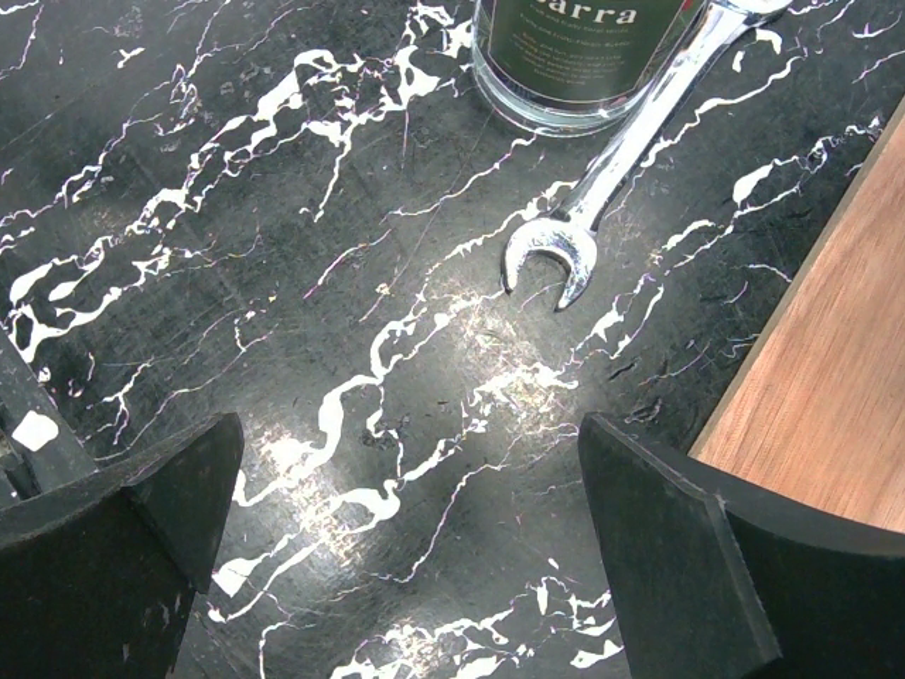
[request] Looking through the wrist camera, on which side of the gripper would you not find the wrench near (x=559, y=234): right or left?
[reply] left
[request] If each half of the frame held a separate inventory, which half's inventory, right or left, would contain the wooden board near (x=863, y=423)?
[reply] right
